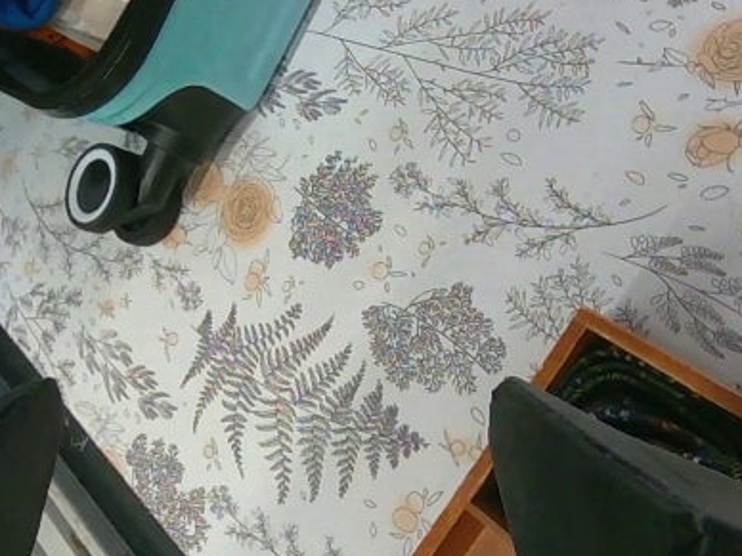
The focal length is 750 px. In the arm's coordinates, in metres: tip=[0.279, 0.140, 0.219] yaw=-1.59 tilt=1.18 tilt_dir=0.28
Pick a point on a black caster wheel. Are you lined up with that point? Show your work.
Black caster wheel: at (102, 188)
Going straight down, the gripper lands at: (563, 430)
Offset right in the image ≈ -0.239 m
Offset up in the image ≈ 0.145 m
Image right, in the arm's axes = (cos(yaw), sin(yaw)) = (cos(-1.59), sin(-1.59)) = (-0.019, -1.000)
Image up, in the arm's axes = (-sin(yaw), cos(yaw)) = (1.000, -0.019)
Move = offset right × image right + offset up × image up = -0.239 × (-0.019, -1.000) + 0.145 × (1.000, -0.019) = (0.150, 0.236) m
Target = tip + move = (0.279, 0.140) + (0.150, 0.236) = (0.429, 0.376) m
Length of the move = √(0.150² + 0.236²) = 0.280 m
Lined up (within 0.02 m)? 0.280 ≥ 0.02, so no
